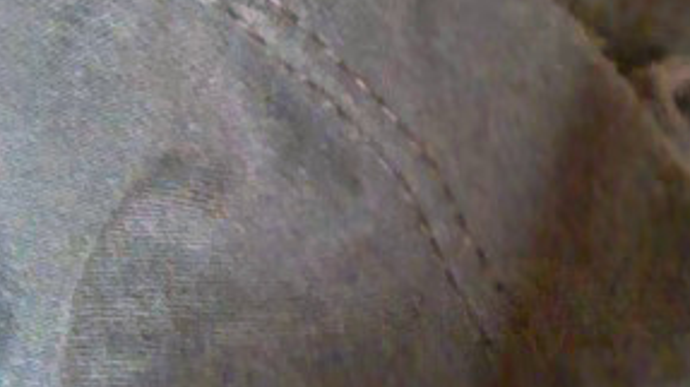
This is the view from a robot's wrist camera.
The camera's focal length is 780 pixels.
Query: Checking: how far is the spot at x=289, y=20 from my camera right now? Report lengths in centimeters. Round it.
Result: 8
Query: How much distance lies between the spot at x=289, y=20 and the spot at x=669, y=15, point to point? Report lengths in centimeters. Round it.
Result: 4
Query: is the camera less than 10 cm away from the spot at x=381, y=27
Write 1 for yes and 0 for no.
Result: 1
